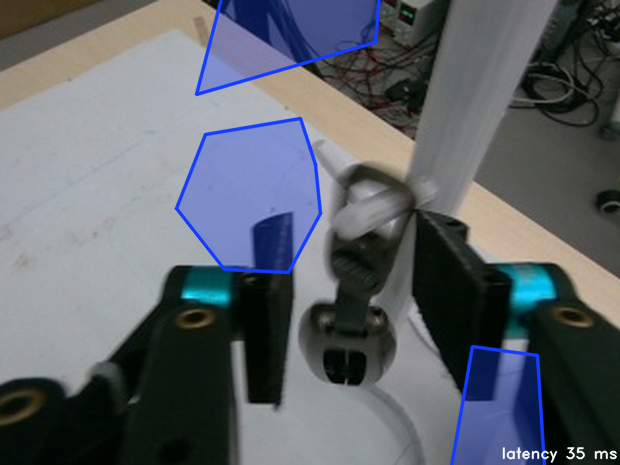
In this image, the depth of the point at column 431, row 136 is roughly 131 millimetres.
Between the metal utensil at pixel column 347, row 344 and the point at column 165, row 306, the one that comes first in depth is the point at column 165, row 306.
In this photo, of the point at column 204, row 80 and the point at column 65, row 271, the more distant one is the point at column 204, row 80.
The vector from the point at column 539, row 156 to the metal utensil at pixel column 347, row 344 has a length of 1389 millimetres.
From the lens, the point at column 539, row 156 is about 1313 millimetres away.
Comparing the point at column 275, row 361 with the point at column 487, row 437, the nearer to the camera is the point at column 275, row 361.
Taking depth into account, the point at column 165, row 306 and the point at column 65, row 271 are 294 millimetres apart.
